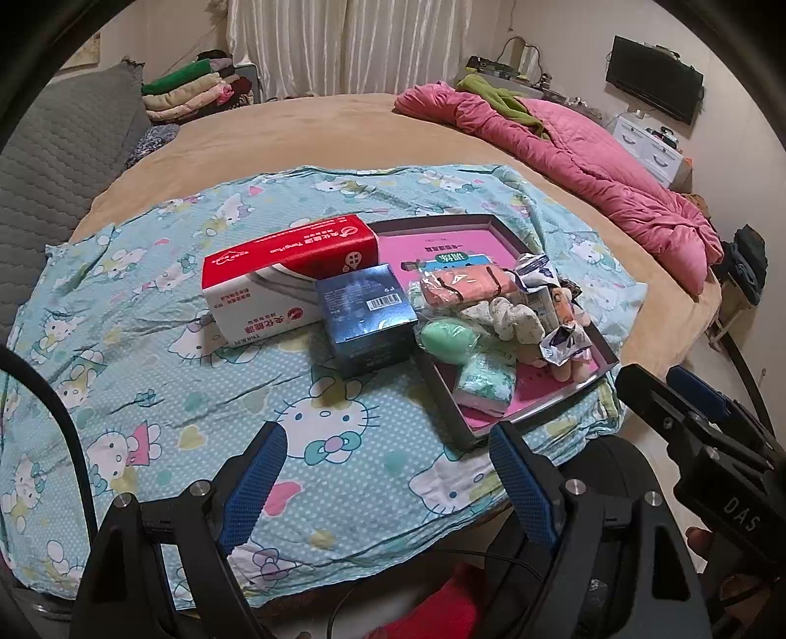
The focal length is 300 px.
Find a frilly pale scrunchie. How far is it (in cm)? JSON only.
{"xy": [510, 317], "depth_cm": 23.7}
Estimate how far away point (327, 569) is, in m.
0.196
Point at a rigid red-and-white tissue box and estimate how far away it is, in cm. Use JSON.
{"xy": [290, 276], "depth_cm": 26.5}
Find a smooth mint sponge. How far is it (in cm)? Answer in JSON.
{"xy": [447, 339], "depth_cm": 25.2}
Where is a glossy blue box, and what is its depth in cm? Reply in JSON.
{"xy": [366, 315], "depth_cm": 25.3}
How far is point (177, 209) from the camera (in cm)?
45.3
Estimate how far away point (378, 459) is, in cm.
23.7
